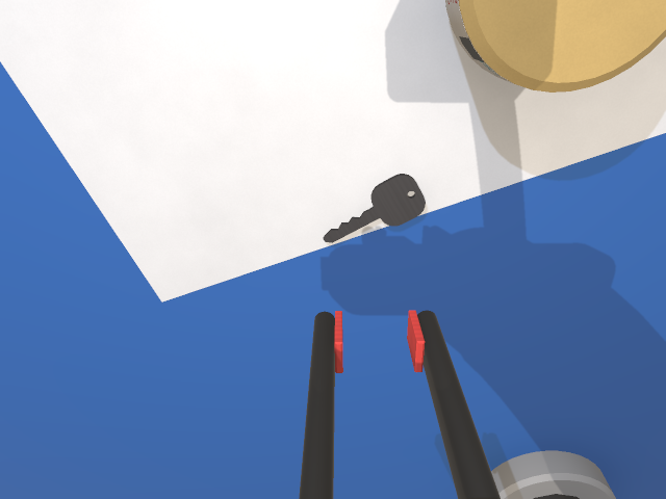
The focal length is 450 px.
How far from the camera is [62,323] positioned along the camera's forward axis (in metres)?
0.28

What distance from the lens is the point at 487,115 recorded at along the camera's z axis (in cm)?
21.1

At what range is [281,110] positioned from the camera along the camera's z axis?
0.701ft

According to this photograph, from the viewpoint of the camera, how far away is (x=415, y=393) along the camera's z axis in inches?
11.55

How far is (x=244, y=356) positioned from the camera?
0.28 metres

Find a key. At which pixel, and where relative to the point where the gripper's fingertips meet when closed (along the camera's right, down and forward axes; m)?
(386, 206), offset (0.014, -0.045, 0.091)

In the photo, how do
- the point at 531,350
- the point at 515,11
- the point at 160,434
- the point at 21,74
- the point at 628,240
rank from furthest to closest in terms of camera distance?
the point at 160,434 > the point at 531,350 > the point at 628,240 > the point at 21,74 > the point at 515,11

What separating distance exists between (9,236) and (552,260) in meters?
0.30

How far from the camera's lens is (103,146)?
0.739 ft

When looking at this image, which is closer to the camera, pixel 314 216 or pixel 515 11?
pixel 515 11

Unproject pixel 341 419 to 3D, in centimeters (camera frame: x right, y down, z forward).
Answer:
(0.6, 11.6, 30.7)

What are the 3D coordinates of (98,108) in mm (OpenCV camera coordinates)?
(-113, -68, 217)

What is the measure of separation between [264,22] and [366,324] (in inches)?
6.67

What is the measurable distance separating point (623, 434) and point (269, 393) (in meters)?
0.24

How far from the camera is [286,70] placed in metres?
0.20

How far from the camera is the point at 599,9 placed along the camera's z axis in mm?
159

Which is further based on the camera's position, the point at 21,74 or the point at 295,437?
the point at 295,437

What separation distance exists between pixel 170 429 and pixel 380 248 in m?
0.20
